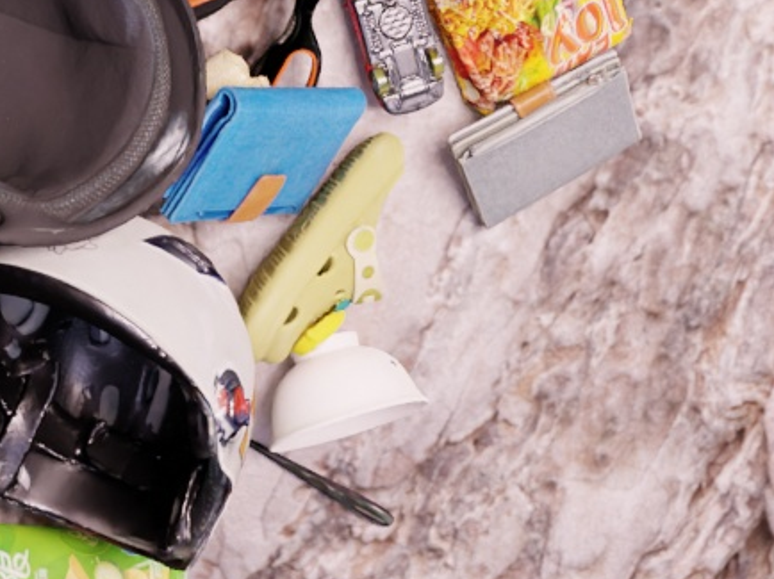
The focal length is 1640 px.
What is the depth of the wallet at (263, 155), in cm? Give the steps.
Edges: (160, 212), (364, 94)
Real span ≈ 15.5 cm
Span in the image = √((364 − 160)² + (212 − 94)²) = 236 px
Distance from the camera = focal length × real span ÷ span in the image = 1640 × 15.5 ÷ 236 = 107.7 cm
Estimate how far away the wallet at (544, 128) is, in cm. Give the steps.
Edges: (463, 184), (630, 89)
Real span ≈ 13.4 cm
Span in the image = √((630 − 463)² + (184 − 89)²) = 192 px
Distance from the camera = focal length × real span ÷ span in the image = 1640 × 13.4 ÷ 192 = 114.5 cm
